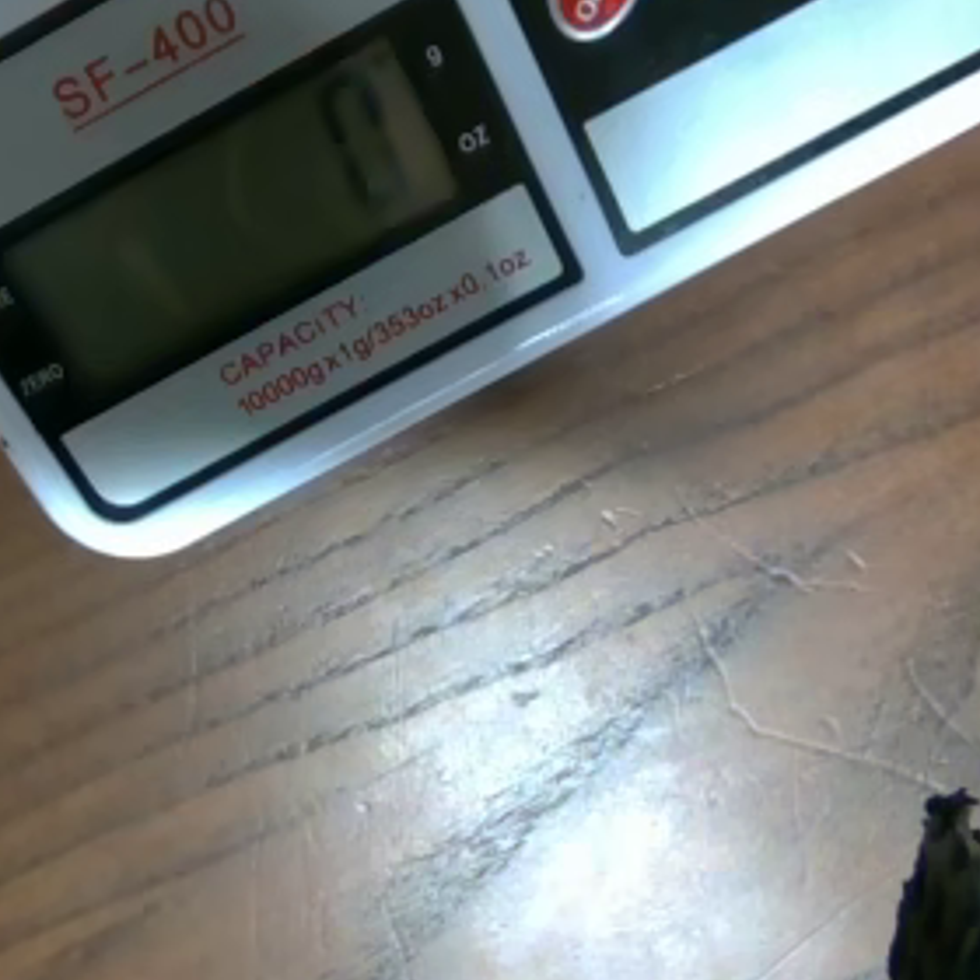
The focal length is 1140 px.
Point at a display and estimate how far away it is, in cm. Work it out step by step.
Position in the image: (183, 253)
Edge pixels: (51, 328), (426, 118)
Apparent span = sqrt((426 - 51)^2 + (328 - 118)^2) = 430 px
True span ≈ 5.1 cm
Distance from the camera = focal length * true span / apparent span = 1140 * 5.1 / 430 = 13.5 cm
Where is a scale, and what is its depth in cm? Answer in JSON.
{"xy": [271, 131], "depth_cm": 13.2}
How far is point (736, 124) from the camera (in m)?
0.137
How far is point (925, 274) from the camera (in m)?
0.158
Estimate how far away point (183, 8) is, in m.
0.127
